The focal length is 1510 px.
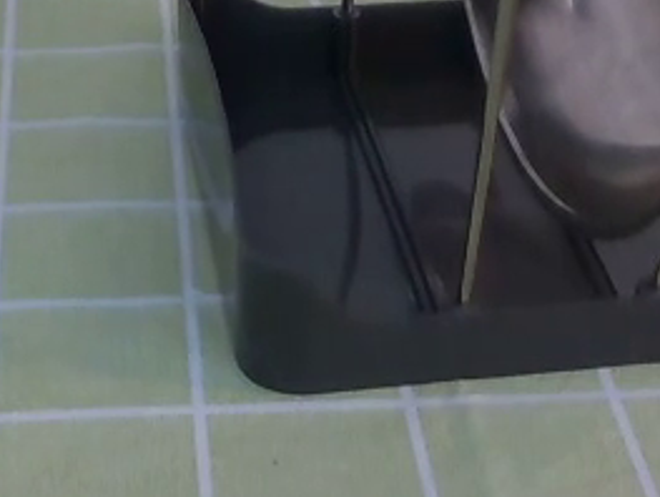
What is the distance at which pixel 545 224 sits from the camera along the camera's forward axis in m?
0.420

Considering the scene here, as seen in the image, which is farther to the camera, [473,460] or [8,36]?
[8,36]

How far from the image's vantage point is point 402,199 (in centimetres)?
42.7

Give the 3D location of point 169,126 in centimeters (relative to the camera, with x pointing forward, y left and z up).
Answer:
(45.2, 4.8, 3.6)

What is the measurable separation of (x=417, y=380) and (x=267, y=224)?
7.5cm

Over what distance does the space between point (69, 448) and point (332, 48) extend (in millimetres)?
175

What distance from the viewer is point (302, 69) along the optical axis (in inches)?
18.40

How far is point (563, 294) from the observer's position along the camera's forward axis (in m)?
0.396

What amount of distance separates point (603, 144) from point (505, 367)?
58 mm

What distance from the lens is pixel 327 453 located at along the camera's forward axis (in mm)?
346

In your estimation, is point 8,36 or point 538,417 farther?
point 8,36

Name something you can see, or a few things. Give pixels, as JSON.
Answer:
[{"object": "rack", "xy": [335, 272]}]

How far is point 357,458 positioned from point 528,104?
0.099 m

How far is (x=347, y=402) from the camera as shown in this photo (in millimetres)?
359

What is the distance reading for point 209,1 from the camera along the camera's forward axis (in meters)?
0.455

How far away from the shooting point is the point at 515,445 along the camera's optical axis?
35.0 centimetres

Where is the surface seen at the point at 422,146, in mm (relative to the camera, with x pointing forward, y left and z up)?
(449, -27, 30)
